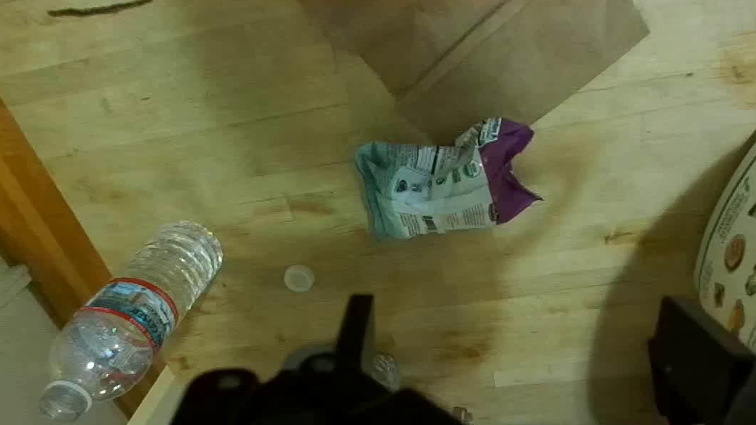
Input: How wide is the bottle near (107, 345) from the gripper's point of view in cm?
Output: 5.7 cm
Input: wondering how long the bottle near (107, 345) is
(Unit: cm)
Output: 19.1 cm
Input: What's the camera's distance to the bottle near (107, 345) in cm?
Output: 35.4 cm
